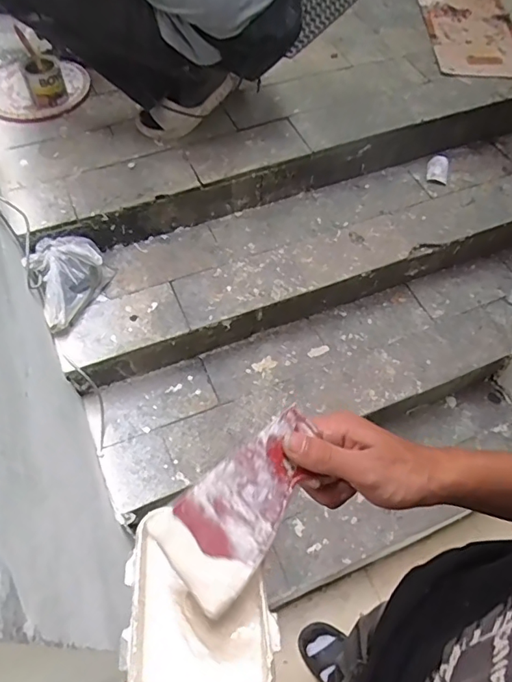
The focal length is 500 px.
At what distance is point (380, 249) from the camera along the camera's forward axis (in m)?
1.260

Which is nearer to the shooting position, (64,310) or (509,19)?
(64,310)

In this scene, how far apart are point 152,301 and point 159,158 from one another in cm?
36.4

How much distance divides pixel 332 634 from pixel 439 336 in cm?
80.0

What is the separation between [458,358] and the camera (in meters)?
1.270

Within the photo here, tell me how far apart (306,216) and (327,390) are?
1.521 ft

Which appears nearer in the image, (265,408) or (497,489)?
(497,489)

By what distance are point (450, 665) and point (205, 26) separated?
1.052m

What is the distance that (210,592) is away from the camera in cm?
32.2

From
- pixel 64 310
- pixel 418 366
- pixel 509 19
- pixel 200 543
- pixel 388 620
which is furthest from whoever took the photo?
pixel 509 19

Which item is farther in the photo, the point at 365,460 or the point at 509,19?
the point at 509,19

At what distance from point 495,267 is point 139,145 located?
3.379 feet

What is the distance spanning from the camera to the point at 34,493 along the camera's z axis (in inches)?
23.19

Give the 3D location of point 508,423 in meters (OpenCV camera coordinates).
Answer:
(0.694, 0.226, 1.366)

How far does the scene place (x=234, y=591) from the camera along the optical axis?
1.071 feet

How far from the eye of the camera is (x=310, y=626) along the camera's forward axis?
1.255 metres

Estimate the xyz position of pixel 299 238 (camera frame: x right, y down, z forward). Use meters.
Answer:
(0.110, -0.261, 1.268)

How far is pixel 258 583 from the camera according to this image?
36.5 centimetres

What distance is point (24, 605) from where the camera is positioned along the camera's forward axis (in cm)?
44.6

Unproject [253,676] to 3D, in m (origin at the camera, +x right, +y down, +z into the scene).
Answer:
(-0.002, 0.235, 0.348)

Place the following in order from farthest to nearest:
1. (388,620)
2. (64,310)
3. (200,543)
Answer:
(64,310)
(388,620)
(200,543)

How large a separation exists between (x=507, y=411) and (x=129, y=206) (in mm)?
1144

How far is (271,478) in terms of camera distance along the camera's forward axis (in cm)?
34.3
